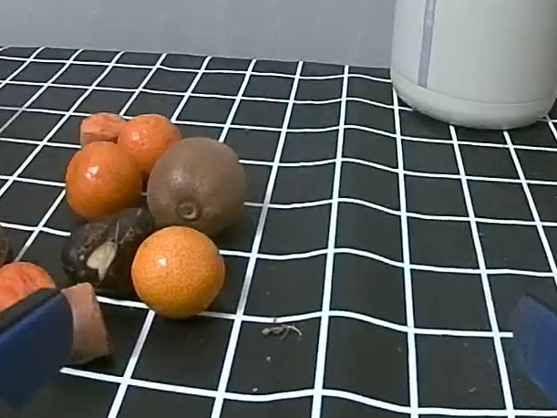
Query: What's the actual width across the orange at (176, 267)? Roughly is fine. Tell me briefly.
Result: It measures about 4 centimeters.
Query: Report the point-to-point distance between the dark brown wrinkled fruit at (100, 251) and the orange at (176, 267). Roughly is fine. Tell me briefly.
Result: About 4 centimeters apart.
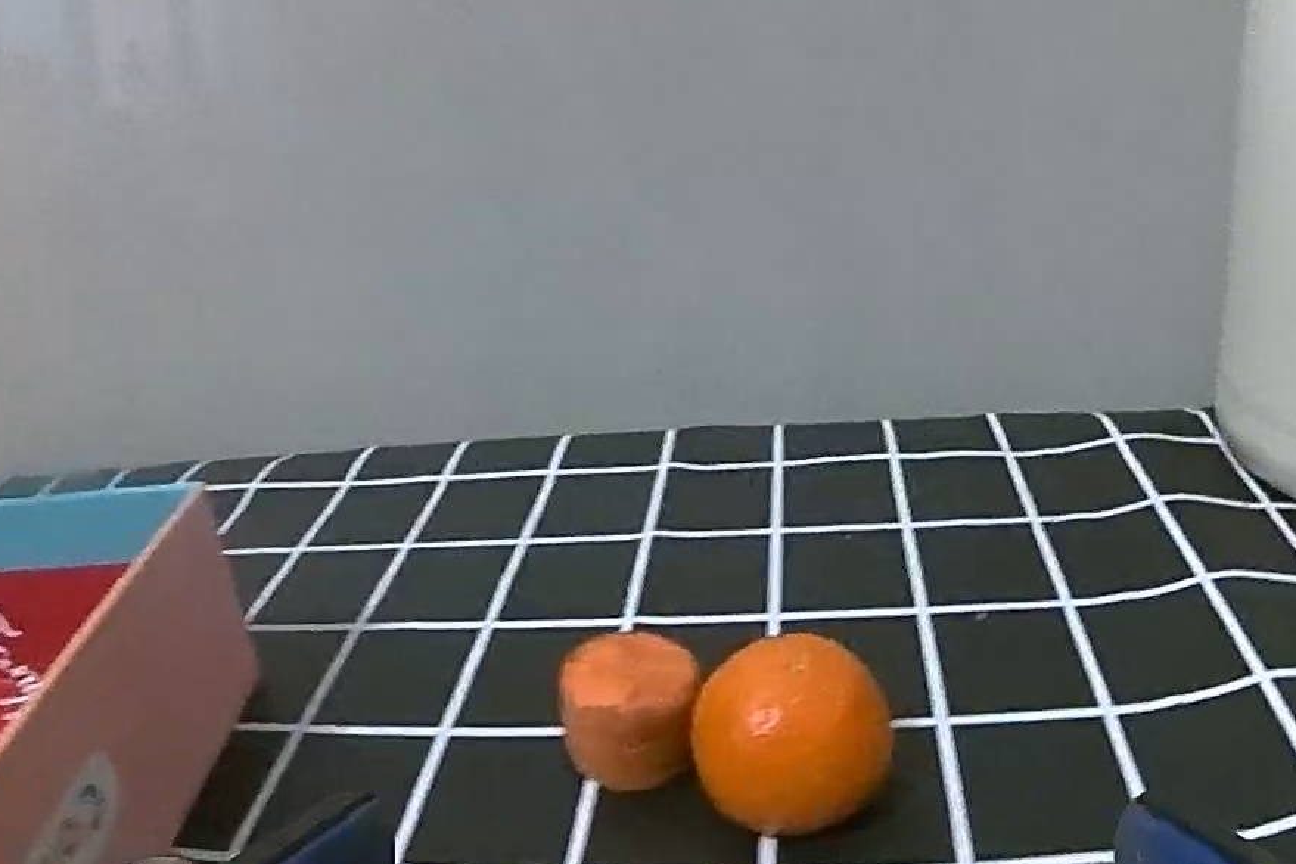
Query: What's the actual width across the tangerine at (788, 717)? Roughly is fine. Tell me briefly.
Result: It measures about 4 centimeters.
